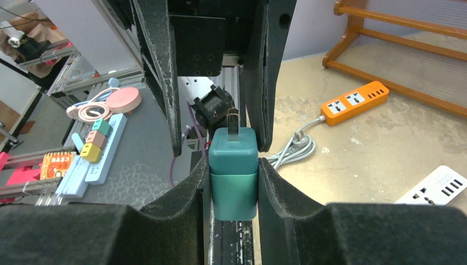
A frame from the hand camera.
Q: Would you mind estimating how wide the orange power strip at (368, 96) is? Round it.
A: 6 centimeters
Q: What distance is the orange power strip at (368, 96) from the camera at? Round it.
A: 56 centimeters
Q: Whats the length of the orange power strip at (368, 96)
Round it.
A: 16 centimeters
Q: Find the distance between the orange power strip at (368, 96) and the white power strip at (441, 186). Round it.
A: 24 centimeters
